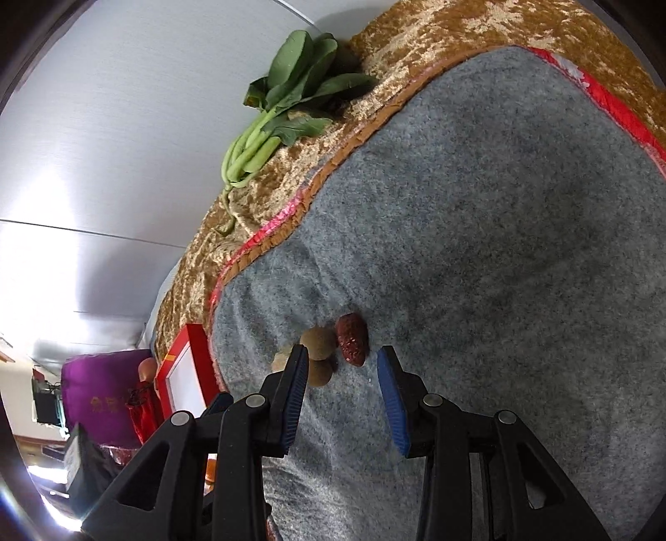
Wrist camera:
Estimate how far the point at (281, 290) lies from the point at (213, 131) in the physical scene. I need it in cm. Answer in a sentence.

That's roughly 19.8 centimetres.

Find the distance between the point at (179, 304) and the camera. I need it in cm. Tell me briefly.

About 36.9 centimetres.

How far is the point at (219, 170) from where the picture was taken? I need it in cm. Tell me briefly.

27.3 centimetres or so.

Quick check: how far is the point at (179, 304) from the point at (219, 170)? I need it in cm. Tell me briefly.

~23.3 centimetres

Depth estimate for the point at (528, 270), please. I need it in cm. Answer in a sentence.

It's roughly 9.3 centimetres from the lens.

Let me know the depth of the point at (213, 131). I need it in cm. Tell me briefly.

Roughly 21.8 centimetres from the viewpoint.

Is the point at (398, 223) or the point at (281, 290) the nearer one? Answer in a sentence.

The point at (398, 223) is closest.

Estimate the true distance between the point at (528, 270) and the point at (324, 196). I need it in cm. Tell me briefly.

Close to 12.7 centimetres.

